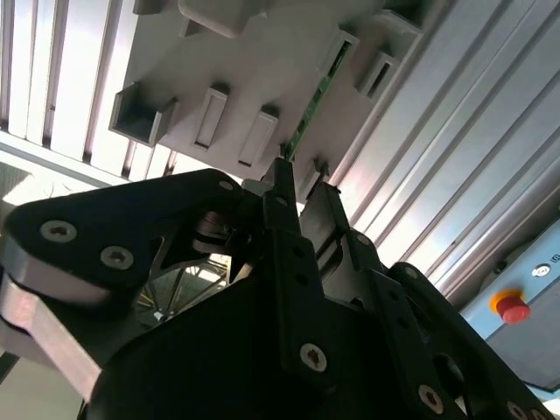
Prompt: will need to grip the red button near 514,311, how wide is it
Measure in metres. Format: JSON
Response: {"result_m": 0.026}

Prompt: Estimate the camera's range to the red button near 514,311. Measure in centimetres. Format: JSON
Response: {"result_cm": 35.6}

